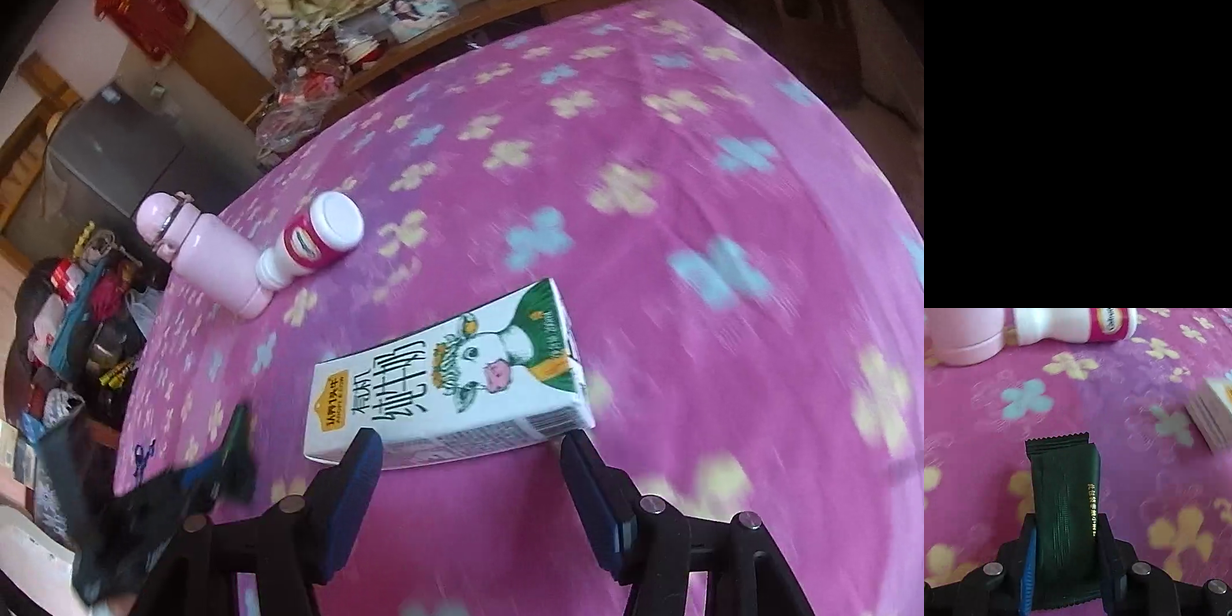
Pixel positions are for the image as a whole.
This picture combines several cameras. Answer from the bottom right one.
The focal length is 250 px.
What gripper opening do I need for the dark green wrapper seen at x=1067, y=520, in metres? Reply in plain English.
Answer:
In reality, the dark green wrapper seen at x=1067, y=520 is 0.026 metres wide.
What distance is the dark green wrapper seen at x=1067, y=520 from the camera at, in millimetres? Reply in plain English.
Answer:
Looking through the camera, the dark green wrapper seen at x=1067, y=520 is about 106 millimetres away.
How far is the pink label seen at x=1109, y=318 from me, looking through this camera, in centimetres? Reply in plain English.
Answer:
In camera coordinates, the pink label seen at x=1109, y=318 has a depth of 19.4 centimetres.
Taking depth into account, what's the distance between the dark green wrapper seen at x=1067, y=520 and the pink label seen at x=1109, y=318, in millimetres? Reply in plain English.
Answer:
From the dark green wrapper seen at x=1067, y=520 to the pink label seen at x=1109, y=318 it is 175 millimetres.
